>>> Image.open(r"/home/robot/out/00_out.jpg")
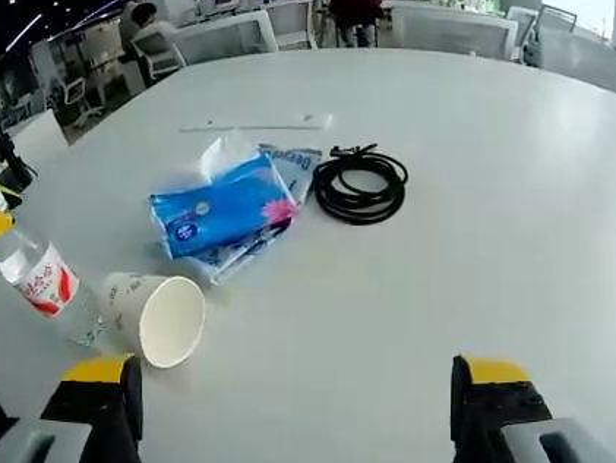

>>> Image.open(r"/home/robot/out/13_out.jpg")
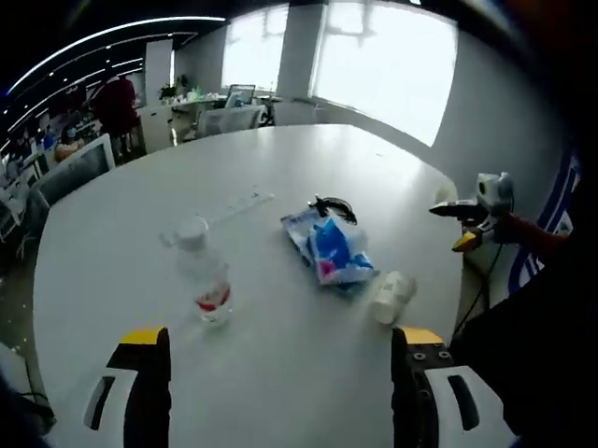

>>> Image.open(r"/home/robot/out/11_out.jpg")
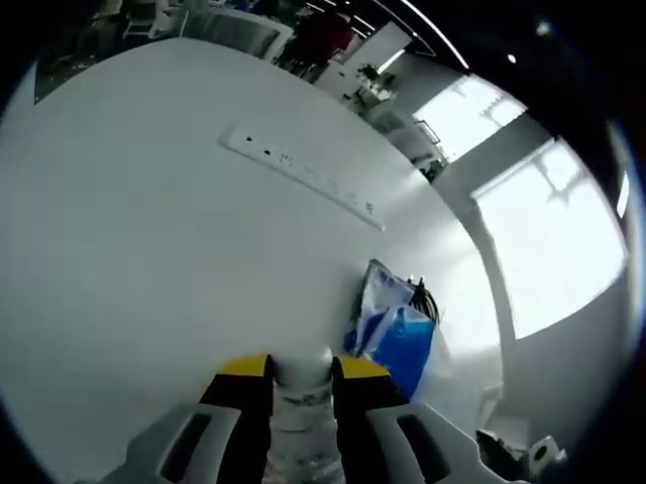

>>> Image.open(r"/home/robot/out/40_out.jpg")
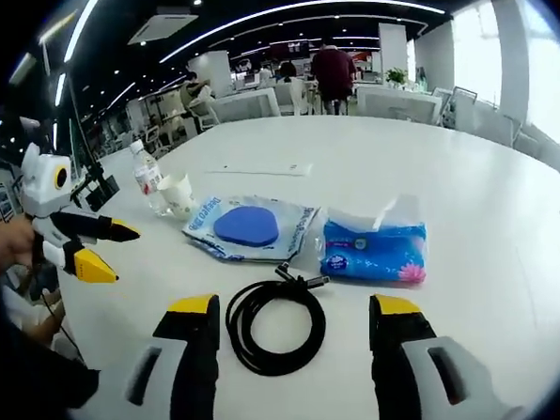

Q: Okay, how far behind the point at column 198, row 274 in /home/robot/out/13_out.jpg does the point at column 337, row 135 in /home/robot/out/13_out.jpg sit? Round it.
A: ~78 centimeters
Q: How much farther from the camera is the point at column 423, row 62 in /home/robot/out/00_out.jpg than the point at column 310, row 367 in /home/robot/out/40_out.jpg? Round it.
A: 60 centimeters
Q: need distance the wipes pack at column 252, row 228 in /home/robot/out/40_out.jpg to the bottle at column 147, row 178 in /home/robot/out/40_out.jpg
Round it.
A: ~26 centimeters
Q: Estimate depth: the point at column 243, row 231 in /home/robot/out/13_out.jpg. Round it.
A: ~41 centimeters
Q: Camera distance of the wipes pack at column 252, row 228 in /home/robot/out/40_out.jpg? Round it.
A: ~32 centimeters
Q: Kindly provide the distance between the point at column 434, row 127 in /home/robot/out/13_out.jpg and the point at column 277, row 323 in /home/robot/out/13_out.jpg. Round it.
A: ~255 centimeters
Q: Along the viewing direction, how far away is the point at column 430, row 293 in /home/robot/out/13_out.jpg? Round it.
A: ~34 centimeters
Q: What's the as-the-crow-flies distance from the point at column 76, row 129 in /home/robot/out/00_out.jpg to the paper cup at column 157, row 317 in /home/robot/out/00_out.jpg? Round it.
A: ~440 centimeters
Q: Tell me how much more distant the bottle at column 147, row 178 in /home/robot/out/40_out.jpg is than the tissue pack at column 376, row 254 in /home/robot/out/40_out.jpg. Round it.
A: ~13 centimeters
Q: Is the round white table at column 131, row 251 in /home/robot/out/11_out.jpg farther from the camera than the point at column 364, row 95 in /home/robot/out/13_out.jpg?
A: No
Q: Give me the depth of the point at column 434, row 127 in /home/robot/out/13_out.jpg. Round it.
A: ~158 centimeters
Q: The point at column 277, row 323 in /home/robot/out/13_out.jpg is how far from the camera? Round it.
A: ~29 centimeters
